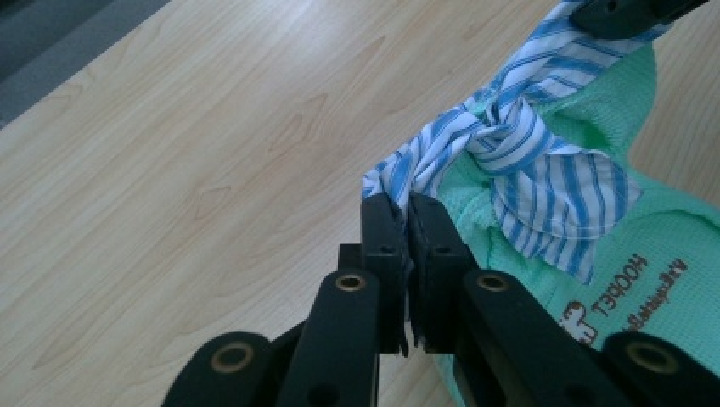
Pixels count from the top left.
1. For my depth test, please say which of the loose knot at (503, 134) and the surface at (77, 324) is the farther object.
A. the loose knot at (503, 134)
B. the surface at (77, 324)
B. the surface at (77, 324)
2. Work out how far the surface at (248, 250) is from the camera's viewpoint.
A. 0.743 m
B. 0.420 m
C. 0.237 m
C. 0.237 m
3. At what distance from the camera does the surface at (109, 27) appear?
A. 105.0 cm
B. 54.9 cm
A. 105.0 cm
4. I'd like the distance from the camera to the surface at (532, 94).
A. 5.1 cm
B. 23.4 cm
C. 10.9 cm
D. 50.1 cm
C. 10.9 cm
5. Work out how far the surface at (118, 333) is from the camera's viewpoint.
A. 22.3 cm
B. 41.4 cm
A. 22.3 cm
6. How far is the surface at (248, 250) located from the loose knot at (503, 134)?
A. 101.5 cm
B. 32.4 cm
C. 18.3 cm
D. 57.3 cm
C. 18.3 cm
